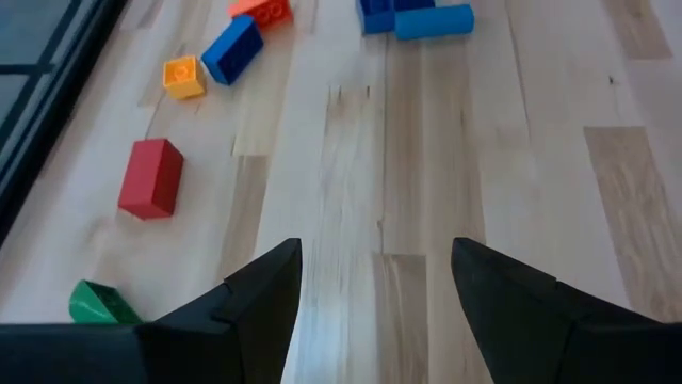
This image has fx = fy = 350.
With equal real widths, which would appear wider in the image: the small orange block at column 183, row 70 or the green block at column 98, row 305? the green block
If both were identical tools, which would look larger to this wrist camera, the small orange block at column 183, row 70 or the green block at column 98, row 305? the green block
